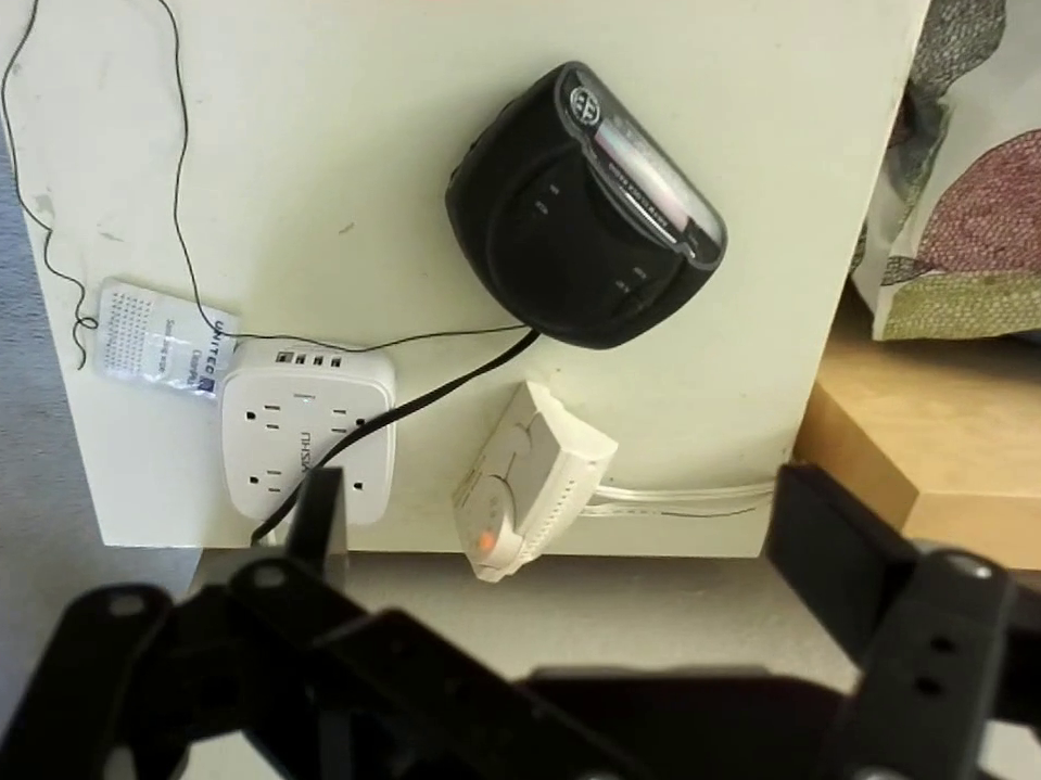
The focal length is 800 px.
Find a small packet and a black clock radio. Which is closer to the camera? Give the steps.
Small packet: pixel (164, 337), depth: about 46.8 cm
Black clock radio: pixel (573, 247), depth: about 38.8 cm
Depths: 38.8 < 46.8
Closer to the camera: black clock radio
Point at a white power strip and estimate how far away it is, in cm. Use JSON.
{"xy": [306, 434], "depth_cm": 45.6}
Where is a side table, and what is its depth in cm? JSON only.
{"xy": [322, 140], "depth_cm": 41.3}
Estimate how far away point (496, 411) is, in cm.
49.4
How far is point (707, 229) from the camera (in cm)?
40.8
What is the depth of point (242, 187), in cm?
42.7
